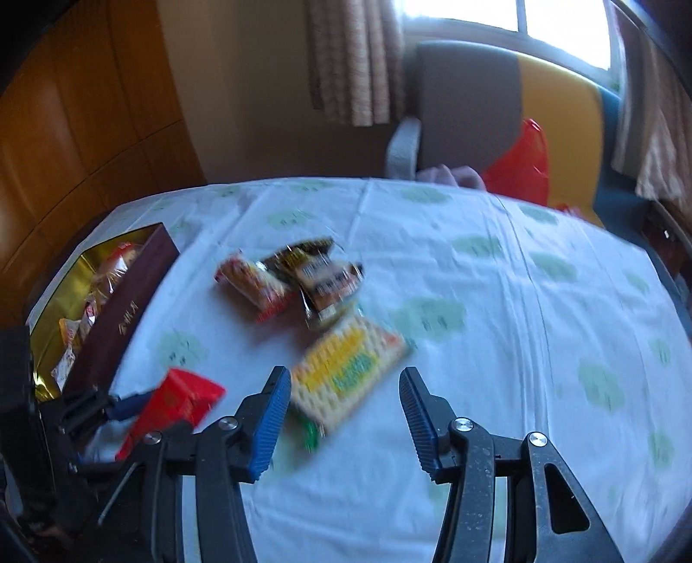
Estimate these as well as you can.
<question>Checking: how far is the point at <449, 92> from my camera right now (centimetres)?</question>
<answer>65.3 centimetres</answer>
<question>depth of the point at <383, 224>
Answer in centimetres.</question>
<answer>30.9 centimetres</answer>
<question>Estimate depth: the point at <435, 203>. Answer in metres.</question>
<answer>0.333 metres</answer>
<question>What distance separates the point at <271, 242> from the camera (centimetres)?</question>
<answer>31.2 centimetres</answer>
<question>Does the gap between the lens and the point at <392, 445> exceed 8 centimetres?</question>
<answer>yes</answer>
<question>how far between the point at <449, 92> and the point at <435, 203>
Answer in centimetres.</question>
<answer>70.9 centimetres</answer>
